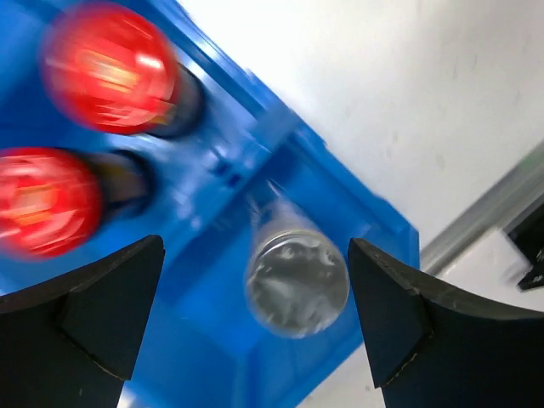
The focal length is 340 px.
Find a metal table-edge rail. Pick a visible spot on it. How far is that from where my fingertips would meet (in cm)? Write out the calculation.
Where the fingertips would meet: at (253, 244), depth ≈ 14.9 cm
Metal table-edge rail: at (516, 195), depth ≈ 33.8 cm
Forward = object depth − fingertip depth = 33.8 − 14.9 = 18.9 cm
Right of the fingertips ≈ 26.2 cm
Down from the fingertips ≈ -2.8 cm
Distance = √(forward² + right² + down²) = √(18.9² + 26.2² + (-2.8)²) = 32.4 cm
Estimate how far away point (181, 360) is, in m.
0.294
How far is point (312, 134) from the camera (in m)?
0.269
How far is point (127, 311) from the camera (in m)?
0.116
